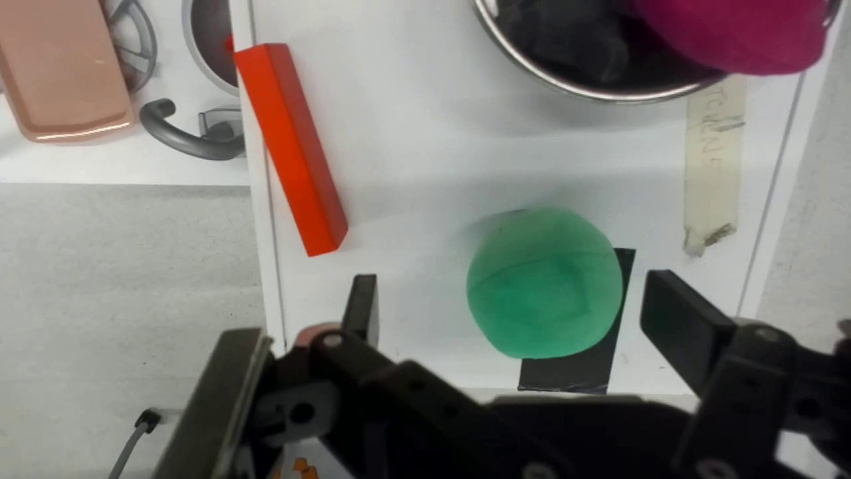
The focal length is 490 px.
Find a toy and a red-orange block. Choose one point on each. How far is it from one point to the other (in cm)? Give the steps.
Toy: at (544, 320), depth ≈ 19.3 cm
Red-orange block: at (292, 149), depth ≈ 20.2 cm
Offset across the image ≈ 12.4 cm
Depth offset = 20.2 - 19.3 = 0.9 cm
Straight-line distance = √(offset across the image² + depth offset²) = √(12.4² + 0.9²) = 12.4 cm
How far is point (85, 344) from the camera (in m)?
1.232
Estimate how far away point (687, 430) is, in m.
0.076
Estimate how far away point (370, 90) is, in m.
0.220
